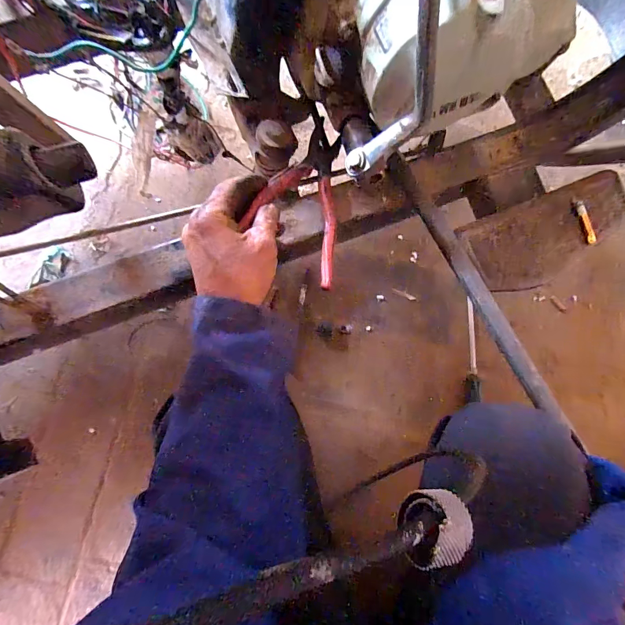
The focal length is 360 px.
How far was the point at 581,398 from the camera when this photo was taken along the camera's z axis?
65.7 cm

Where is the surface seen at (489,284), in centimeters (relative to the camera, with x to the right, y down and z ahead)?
(18.7, -2.9, 37.2)

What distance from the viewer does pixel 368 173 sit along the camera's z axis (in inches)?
13.10

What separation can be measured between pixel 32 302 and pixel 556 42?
1.784 feet

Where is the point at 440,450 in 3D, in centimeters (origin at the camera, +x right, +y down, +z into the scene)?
(12.6, 13.5, 34.6)

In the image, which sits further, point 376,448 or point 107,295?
point 376,448

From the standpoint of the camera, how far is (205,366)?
0.942 feet

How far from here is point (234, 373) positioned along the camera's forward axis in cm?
29.2

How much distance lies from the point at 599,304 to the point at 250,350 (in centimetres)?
69.8

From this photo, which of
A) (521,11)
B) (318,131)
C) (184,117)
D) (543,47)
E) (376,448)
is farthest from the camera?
(376,448)

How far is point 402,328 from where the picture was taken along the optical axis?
0.650m

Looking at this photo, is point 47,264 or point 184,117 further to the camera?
point 47,264

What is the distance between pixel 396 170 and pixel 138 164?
32.5 centimetres

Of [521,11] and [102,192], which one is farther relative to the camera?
[102,192]

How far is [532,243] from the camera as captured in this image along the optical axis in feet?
1.274

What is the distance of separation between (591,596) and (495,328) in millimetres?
220

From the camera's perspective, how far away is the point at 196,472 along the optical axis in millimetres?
267

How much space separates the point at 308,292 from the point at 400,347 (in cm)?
19.4

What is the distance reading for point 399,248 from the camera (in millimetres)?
674

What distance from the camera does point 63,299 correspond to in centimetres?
37.5

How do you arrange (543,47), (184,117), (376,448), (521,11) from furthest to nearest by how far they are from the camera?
(376,448) → (184,117) → (543,47) → (521,11)

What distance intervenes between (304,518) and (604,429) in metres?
0.659

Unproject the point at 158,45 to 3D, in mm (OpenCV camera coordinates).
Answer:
(-152, -265, 374)
